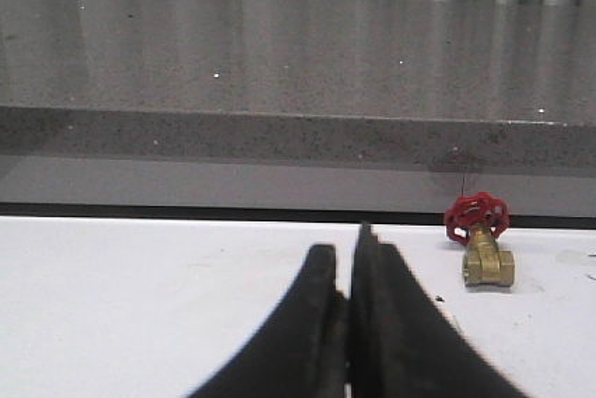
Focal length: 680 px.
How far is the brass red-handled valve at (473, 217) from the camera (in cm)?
53.1
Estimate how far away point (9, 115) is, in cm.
55.2
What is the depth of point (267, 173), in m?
0.578
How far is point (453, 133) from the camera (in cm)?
56.1
